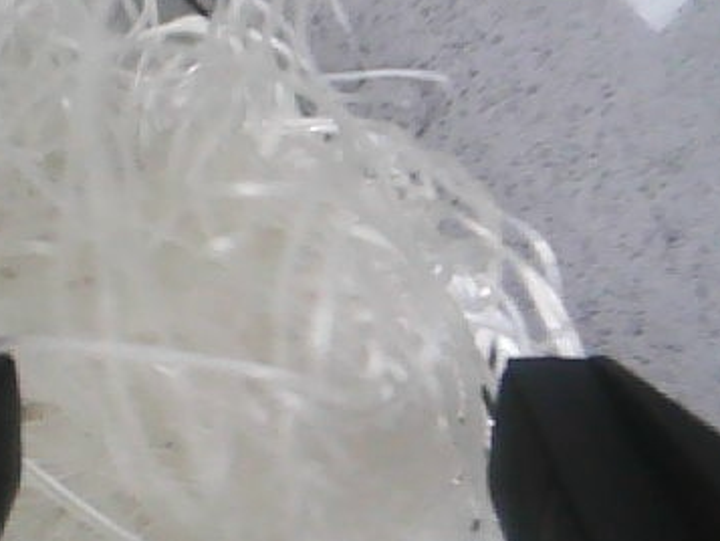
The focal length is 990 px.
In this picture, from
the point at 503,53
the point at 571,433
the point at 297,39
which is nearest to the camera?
the point at 571,433

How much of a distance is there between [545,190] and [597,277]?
1.15 inches

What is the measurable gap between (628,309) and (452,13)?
101 mm

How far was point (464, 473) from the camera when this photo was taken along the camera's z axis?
9.67 inches

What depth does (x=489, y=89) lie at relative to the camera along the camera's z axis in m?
0.295

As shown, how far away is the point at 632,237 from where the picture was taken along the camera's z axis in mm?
305

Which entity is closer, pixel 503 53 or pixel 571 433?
pixel 571 433

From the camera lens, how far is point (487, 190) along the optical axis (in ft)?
0.949

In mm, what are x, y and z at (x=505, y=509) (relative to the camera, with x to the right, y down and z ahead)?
(15, 25, 111)

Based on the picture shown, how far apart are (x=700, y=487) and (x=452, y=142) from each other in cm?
20.9

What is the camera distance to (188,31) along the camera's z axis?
0.865 feet

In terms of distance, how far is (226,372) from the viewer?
0.734 ft

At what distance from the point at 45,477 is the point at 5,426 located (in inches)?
4.53

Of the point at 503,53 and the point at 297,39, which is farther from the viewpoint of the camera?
the point at 503,53

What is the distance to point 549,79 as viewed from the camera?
30.3cm

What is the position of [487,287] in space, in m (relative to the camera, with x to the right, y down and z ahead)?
(0.035, 0.004, 0.277)

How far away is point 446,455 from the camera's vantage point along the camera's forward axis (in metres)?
0.244

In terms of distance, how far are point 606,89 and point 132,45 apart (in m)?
0.146

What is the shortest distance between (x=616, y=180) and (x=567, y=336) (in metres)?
0.051

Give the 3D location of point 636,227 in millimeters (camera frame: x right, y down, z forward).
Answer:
(82, -13, 306)

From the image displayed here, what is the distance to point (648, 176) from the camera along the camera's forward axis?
0.310 meters

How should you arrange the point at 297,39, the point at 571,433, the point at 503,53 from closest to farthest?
1. the point at 571,433
2. the point at 297,39
3. the point at 503,53
